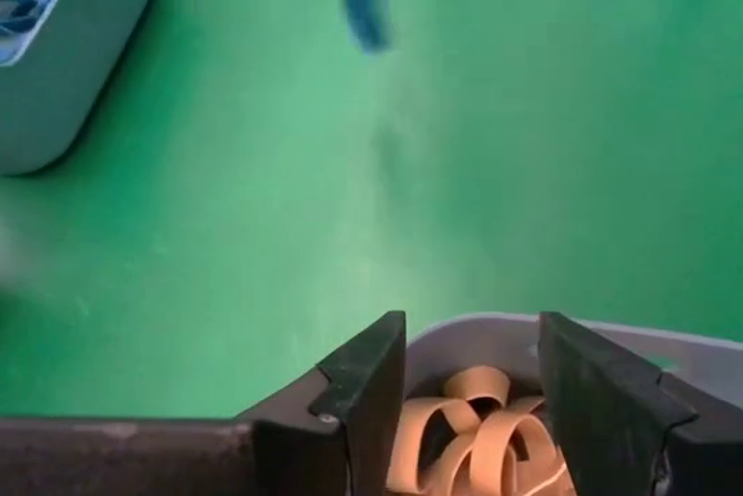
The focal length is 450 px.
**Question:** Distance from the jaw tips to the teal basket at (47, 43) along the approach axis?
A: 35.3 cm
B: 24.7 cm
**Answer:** B

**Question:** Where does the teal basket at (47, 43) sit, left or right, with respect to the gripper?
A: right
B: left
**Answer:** B

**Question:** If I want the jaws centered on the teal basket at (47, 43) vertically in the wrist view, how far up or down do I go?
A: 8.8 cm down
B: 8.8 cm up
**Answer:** B

